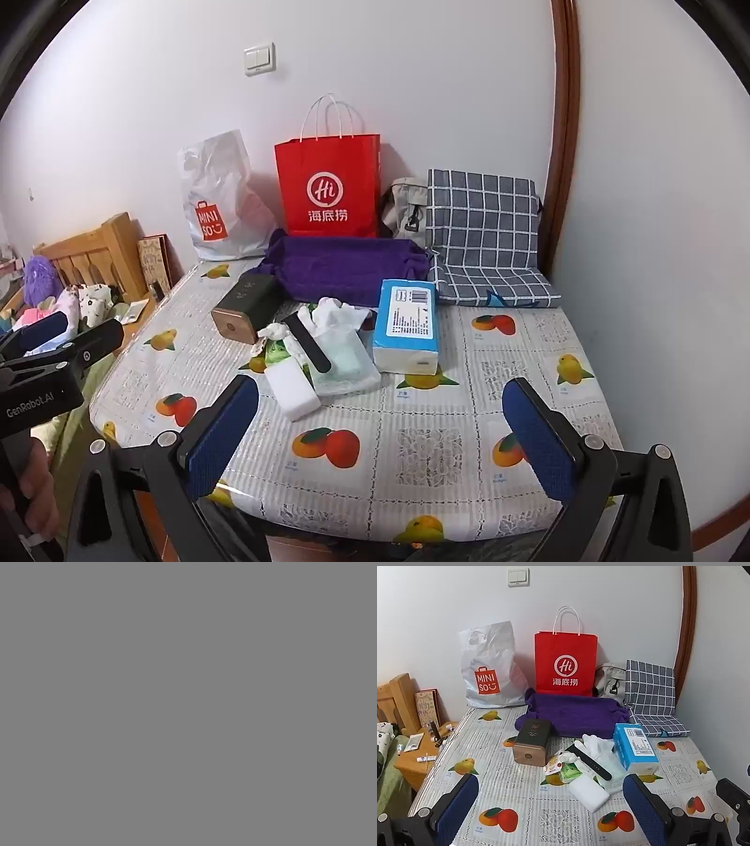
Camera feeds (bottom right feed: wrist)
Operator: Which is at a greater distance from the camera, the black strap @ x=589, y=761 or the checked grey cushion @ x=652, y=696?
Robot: The checked grey cushion.
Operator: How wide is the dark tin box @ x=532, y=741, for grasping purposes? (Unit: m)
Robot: 0.081m.
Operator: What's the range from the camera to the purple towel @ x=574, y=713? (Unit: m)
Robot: 0.633m.
